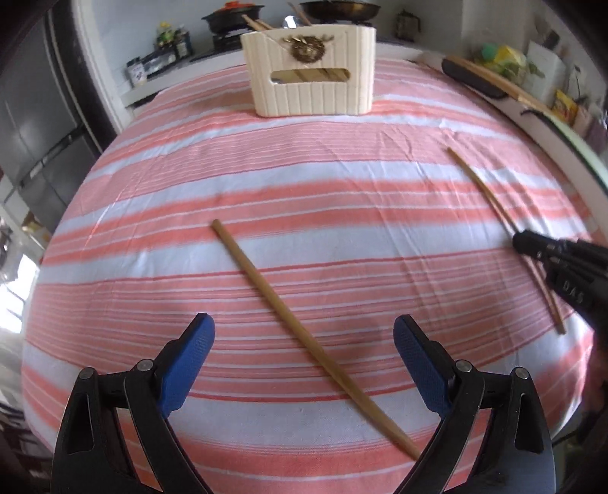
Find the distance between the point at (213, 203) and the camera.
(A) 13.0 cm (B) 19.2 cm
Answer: (B) 19.2 cm
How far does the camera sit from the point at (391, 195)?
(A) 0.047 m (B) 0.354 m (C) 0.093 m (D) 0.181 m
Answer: (D) 0.181 m
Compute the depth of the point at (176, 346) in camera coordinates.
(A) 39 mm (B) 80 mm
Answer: (B) 80 mm
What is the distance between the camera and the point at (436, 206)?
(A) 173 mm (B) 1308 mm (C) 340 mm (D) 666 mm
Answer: (A) 173 mm
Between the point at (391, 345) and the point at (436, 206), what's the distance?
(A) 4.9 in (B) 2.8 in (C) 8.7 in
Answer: (A) 4.9 in
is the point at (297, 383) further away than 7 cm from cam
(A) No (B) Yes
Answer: (B) Yes
